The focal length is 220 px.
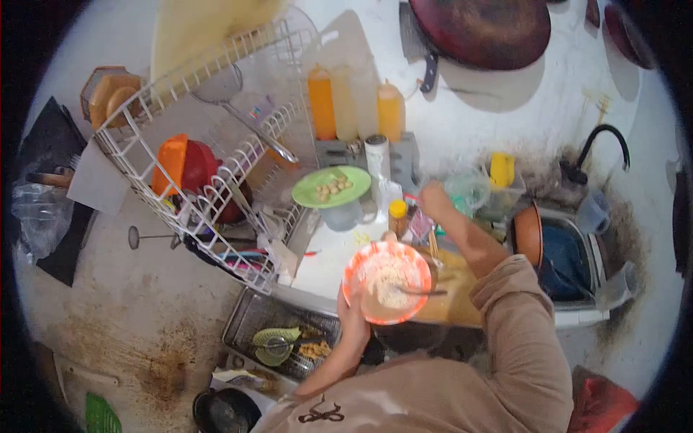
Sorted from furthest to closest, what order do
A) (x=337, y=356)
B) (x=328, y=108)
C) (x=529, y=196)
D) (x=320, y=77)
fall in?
(x=529, y=196)
(x=328, y=108)
(x=320, y=77)
(x=337, y=356)

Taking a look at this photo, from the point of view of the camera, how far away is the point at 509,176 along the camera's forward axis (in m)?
0.506

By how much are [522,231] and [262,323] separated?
97.0cm

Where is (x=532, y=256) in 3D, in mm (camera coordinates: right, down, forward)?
(549, 102, 502)

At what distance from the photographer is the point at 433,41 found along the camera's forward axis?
1.161 feet

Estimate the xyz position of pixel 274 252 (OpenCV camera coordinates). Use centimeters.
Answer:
(-19.7, 7.6, 53.8)

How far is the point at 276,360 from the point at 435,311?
553 millimetres

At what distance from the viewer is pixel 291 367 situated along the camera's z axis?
24.51 inches

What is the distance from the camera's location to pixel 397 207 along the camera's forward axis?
0.547m

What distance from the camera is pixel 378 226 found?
67.5cm

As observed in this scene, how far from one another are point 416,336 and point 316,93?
1.124m

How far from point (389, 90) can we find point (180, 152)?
50.2 centimetres

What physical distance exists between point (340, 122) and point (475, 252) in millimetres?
500

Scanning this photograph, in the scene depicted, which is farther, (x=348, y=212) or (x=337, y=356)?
(x=348, y=212)

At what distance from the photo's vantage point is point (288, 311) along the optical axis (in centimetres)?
78.5

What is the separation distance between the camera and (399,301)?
1.555 feet

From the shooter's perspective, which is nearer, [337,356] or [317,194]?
[337,356]

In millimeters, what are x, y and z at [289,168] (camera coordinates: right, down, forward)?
(-224, -194, 763)

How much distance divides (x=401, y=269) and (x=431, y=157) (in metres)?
0.381

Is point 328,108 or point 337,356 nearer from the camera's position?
point 337,356

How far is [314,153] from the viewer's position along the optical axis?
2.234 ft

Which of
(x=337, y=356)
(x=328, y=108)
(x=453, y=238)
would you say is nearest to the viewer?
(x=337, y=356)

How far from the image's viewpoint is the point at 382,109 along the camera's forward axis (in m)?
0.533
